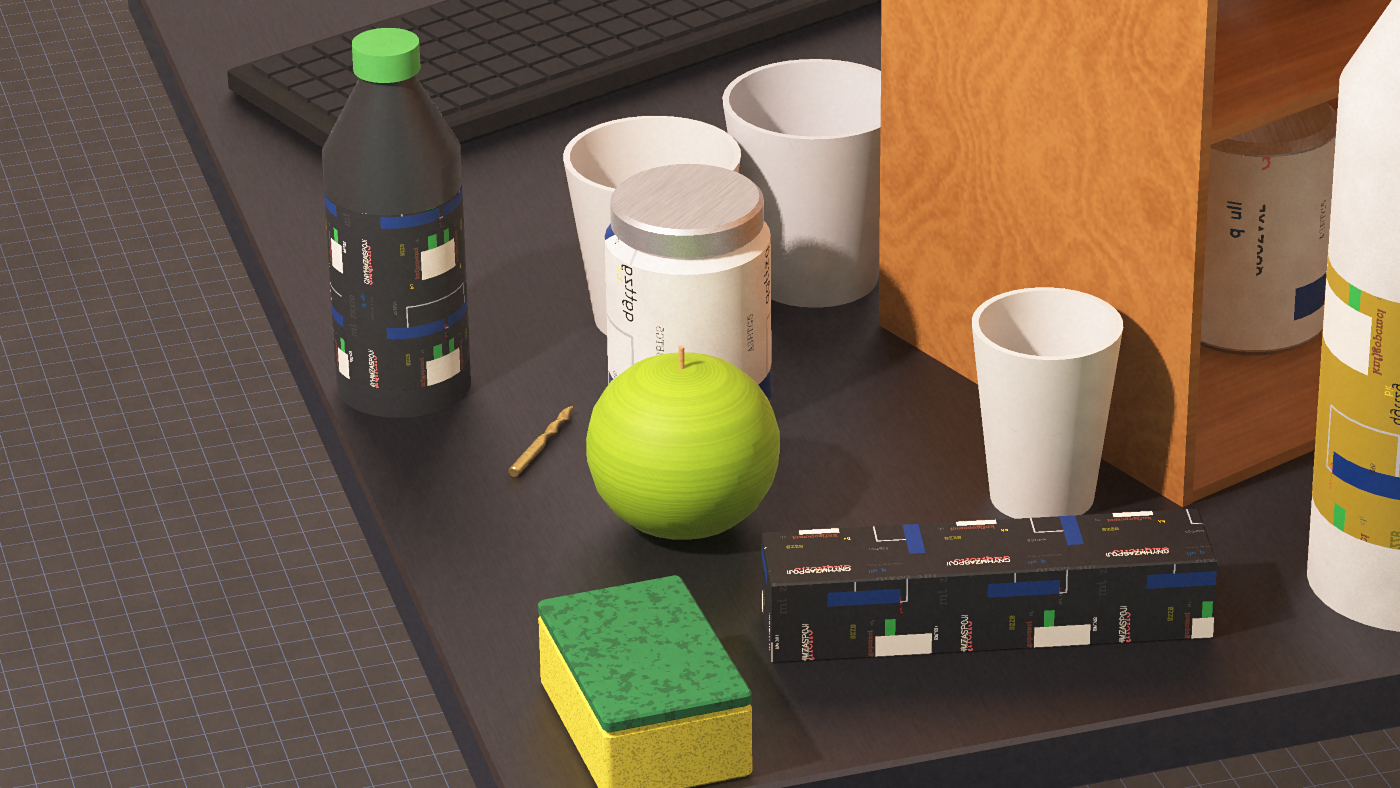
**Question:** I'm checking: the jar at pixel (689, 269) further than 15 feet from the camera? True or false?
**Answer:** False

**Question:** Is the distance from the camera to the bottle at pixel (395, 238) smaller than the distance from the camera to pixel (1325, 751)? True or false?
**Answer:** True

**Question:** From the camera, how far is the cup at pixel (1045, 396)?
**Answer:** 6.1 feet

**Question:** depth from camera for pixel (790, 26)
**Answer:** 7.7 feet

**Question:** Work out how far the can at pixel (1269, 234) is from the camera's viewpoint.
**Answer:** 6.5 feet

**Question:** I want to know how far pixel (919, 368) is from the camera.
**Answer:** 6.6 feet

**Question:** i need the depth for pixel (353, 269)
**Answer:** 6.4 feet

